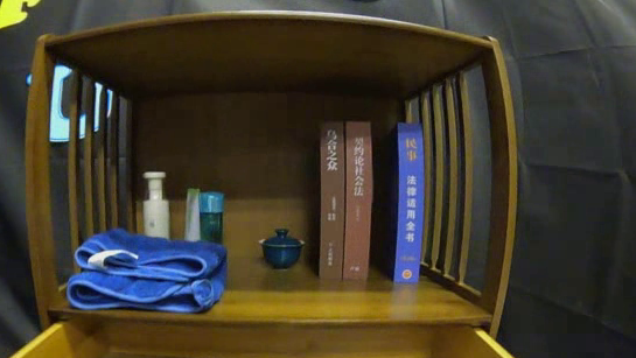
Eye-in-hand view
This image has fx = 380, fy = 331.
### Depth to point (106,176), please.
0.549 m

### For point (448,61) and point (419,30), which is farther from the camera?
Point (448,61)

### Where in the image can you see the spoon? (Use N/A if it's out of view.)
N/A

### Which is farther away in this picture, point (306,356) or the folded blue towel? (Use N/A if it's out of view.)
Point (306,356)

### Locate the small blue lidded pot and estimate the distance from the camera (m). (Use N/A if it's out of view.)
(284,248), 0.592 m

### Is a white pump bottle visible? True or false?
True

